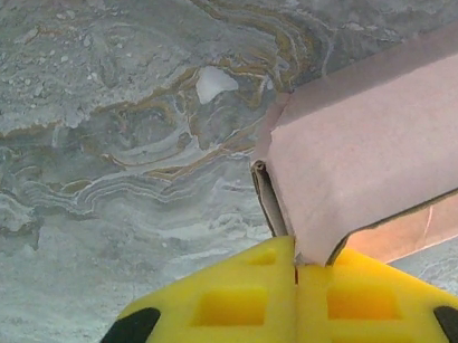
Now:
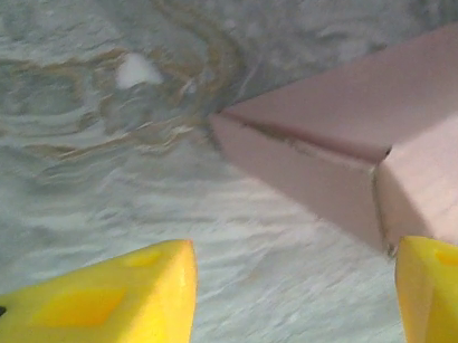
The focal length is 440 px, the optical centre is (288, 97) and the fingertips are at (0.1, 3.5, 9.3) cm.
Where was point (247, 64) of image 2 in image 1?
[322, 39]
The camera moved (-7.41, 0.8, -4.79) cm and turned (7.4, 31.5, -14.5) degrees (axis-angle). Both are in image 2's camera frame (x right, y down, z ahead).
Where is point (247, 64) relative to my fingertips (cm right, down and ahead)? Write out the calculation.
Match in image 1: (322, 39)
Lens distortion: small
With the camera's turn undone = (322, 39) rotated by (-7.4, -31.5, 14.5) degrees = (75, 72)
Shift in x = 75 - 247 = -172 px
Pixels from centre = 75 - 288 = -213 px
Depth = (focal length * move right - pixels from centre * move ahead) / shift = (440 * (-7.41) - (-213) * (-4.79)) / (-172) = (-3260.4 - 1020.27) / (-172) = -4280.67 / (-172) = 24.9 cm
Right of the camera = (x - centre x) * depth / focal length = (247 - 288) * 24.9 / 440 = -2.3 cm
Down from the camera = (y - centre y) * depth / focal length = (64 - 97) * 24.9 / 440 = -1.9 cm
Offset = (right, down, depth) - fingertips = (-2.3, -1.9, 24.9) - (0.1, 3.5, 9.3) = (-2.4, -5.4, 15.6) cm
If I closed now, would that point be between the fingertips? no
